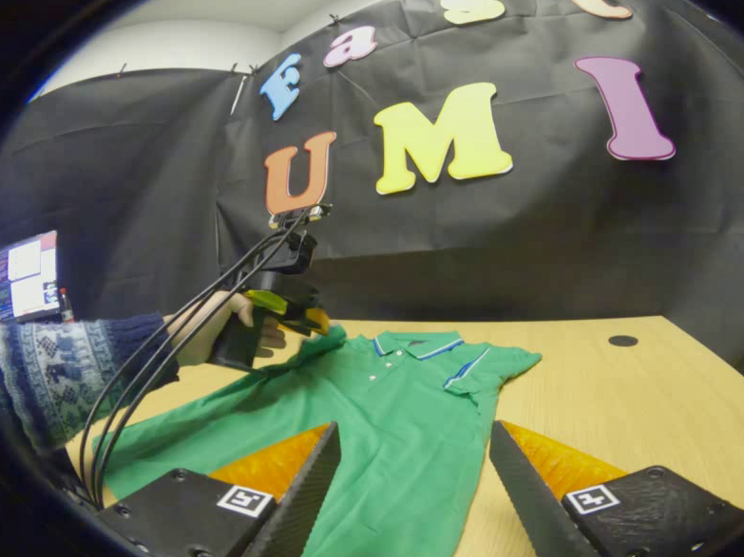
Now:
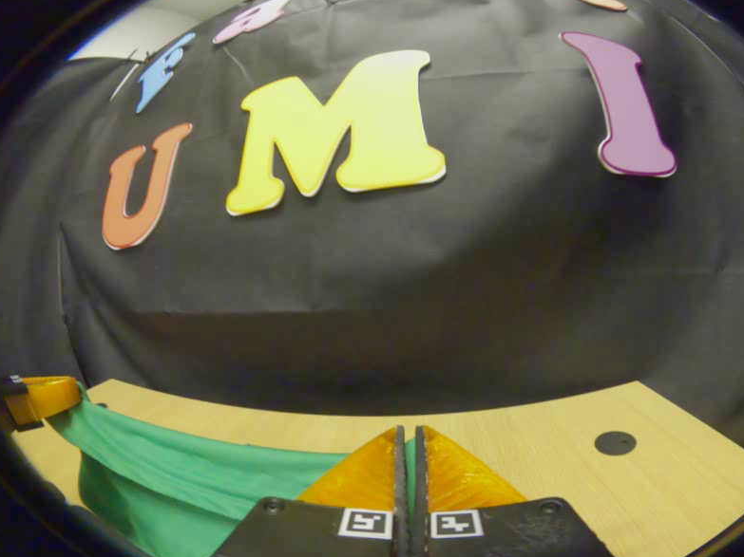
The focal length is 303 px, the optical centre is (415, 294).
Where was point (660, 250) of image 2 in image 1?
[662, 212]
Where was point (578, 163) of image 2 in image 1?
[593, 156]
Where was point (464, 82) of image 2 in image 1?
[519, 105]
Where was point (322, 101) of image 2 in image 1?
[432, 121]
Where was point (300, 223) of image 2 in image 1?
[426, 197]
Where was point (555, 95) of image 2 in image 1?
[576, 110]
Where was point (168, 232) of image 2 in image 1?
[331, 205]
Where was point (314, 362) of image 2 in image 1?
[435, 283]
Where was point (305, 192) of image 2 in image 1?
[429, 180]
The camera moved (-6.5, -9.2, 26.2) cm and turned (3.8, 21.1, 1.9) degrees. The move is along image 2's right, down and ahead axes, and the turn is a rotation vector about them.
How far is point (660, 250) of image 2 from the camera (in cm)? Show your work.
Same point in image 1: (662, 212)
Lens distortion: too large to triangulate
Depth ≈ 33.8 cm
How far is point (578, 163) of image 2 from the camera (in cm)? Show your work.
Same point in image 1: (593, 156)
Lens distortion: too large to triangulate
Depth ≈ 33.4 cm
